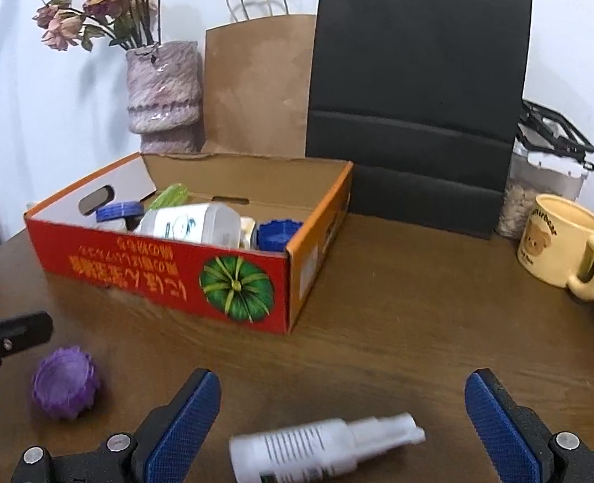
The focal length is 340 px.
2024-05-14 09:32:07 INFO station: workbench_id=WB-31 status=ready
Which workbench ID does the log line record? WB-31
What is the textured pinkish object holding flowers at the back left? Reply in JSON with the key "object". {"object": "vase"}
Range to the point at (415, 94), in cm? 34.2 cm.
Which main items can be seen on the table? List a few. Cardboard box, white bottle, purple lid, mug, vase, paper bag
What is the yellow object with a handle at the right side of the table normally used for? Holding drinks
